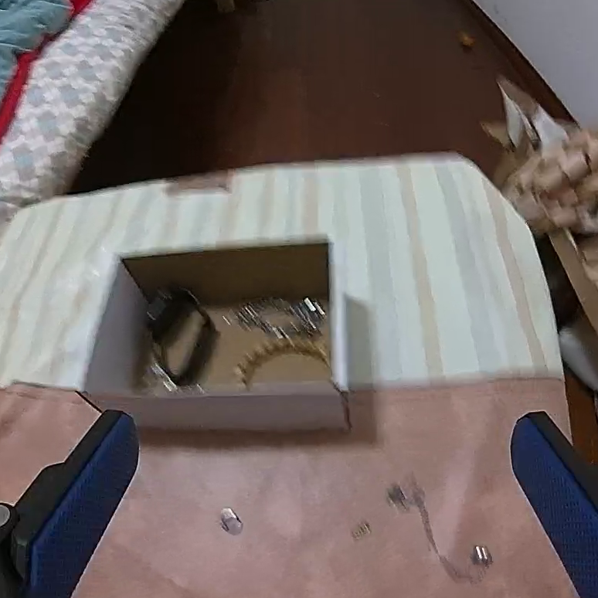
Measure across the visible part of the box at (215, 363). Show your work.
Physical size ≈ 13.1 cm
Edge pixels: (215, 249), (215, 429)
Size in pixels = 429 − 249 = 180 px
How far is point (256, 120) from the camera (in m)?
1.343
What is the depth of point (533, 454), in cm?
9.9
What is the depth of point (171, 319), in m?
0.375
